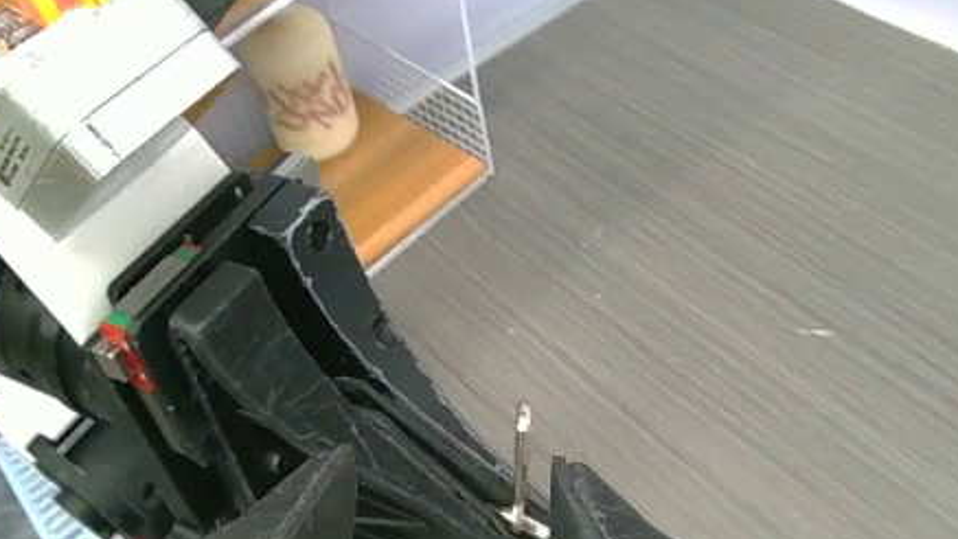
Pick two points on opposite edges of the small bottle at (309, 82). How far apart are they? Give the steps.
Actual size ~ 7.1 cm
Opposite edges: (266, 102), (344, 67)
Apparent size = sqrt((344 - 266)**2 + (102 - 67)**2) = 85 px
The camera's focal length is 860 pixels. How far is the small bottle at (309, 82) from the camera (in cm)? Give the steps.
Depth = focal length * actual size / apparent size = 860 * 7.1 / 85 = 71.8 cm
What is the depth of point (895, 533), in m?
0.526
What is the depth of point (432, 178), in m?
0.733
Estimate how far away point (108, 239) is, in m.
0.191
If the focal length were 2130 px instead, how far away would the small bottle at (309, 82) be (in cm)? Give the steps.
Depth = focal length * actual size / apparent size = 2130 * 7.1 / 85 = 177.9 cm
